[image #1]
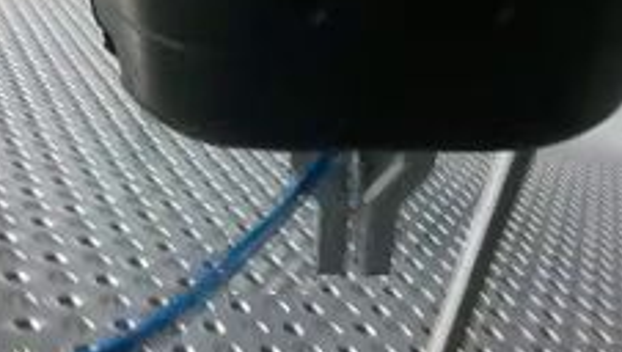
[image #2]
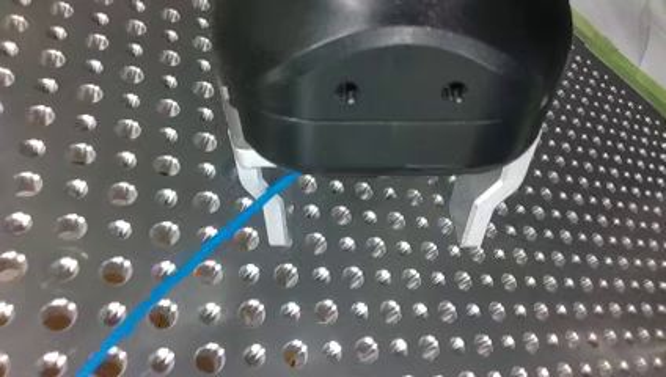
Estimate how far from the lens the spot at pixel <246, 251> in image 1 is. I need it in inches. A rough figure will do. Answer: 13 inches
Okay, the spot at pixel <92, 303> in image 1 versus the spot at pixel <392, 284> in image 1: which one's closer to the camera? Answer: the spot at pixel <92, 303> in image 1
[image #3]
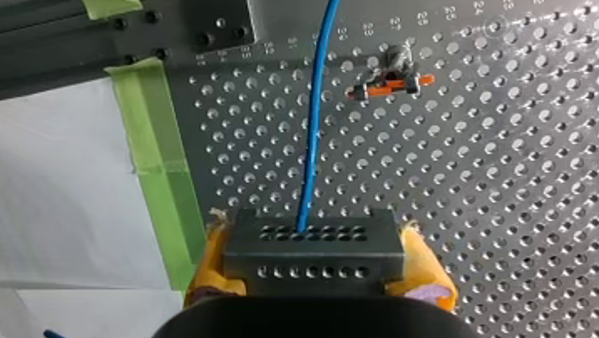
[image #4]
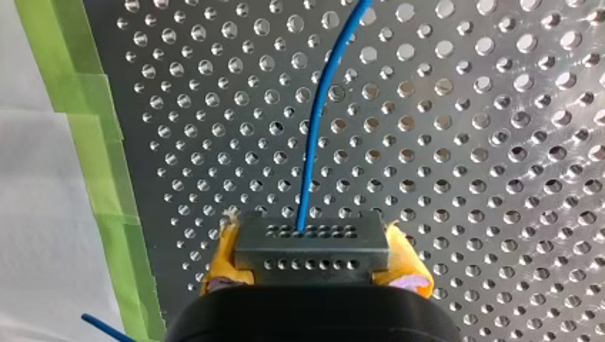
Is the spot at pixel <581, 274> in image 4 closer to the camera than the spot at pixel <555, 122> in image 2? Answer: yes
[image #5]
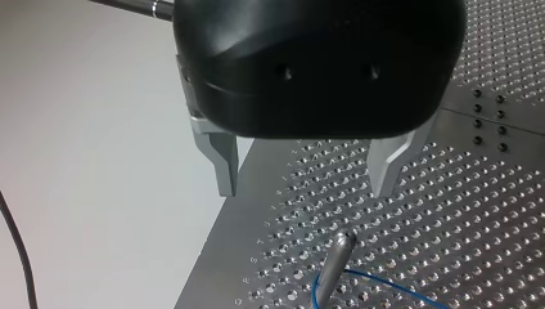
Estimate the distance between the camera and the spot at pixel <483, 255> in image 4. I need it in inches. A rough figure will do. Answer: 11 inches
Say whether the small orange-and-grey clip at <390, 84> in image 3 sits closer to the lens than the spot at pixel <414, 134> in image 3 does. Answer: yes
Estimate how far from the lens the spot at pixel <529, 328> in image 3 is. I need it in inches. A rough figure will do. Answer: 17 inches
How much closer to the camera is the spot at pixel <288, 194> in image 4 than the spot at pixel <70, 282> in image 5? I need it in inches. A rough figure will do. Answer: 2 inches
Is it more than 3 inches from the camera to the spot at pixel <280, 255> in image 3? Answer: yes
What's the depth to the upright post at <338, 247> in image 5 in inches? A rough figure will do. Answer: 8 inches
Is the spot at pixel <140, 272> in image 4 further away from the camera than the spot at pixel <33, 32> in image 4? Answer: yes
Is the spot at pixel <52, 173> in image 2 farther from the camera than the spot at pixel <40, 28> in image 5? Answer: no
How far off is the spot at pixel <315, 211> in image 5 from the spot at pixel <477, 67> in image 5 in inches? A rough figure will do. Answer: 14 inches
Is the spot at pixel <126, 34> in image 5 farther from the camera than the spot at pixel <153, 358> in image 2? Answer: yes
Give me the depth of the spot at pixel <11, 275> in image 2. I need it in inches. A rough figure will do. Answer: 5 inches
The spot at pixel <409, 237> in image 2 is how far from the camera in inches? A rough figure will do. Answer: 8 inches
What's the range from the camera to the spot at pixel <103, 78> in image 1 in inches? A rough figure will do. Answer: 21 inches
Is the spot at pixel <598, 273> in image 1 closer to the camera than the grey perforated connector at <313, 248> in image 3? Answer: no
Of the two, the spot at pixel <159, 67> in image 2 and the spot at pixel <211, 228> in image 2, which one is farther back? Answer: the spot at pixel <159, 67> in image 2
